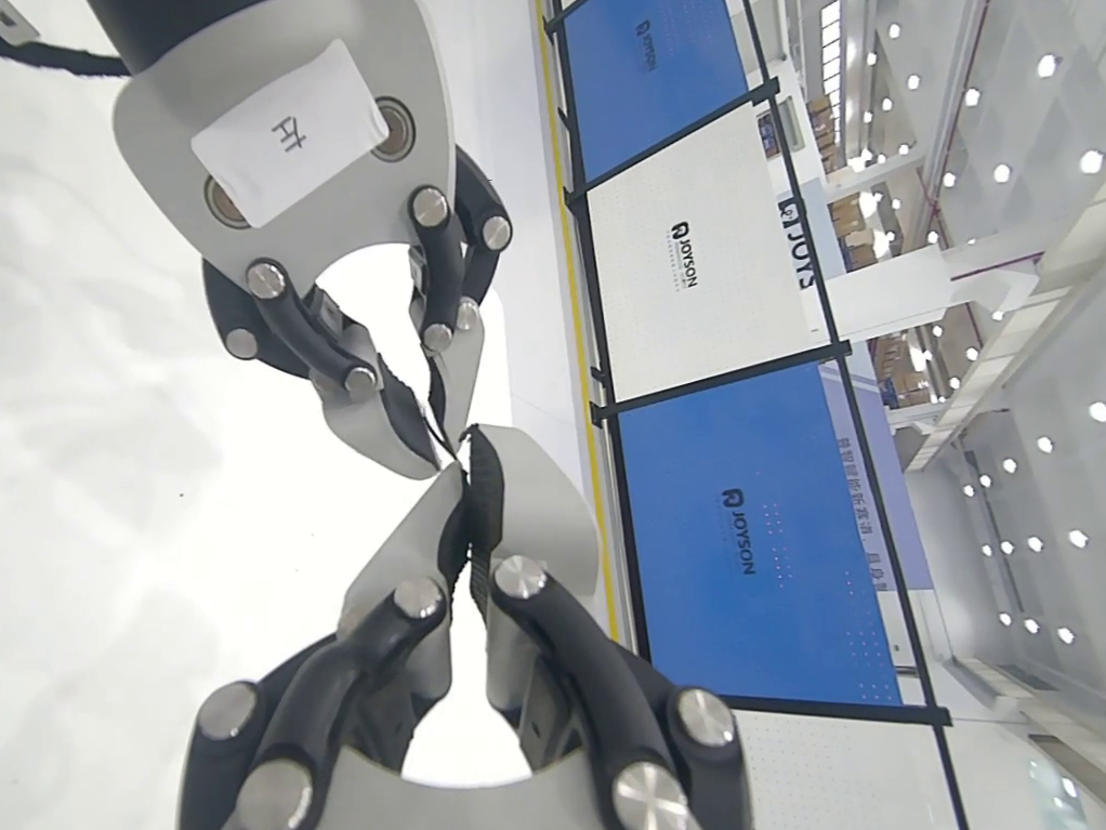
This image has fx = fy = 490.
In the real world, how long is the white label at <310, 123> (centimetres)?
Around 3.9 centimetres
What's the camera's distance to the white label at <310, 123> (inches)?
Around 4.2 inches
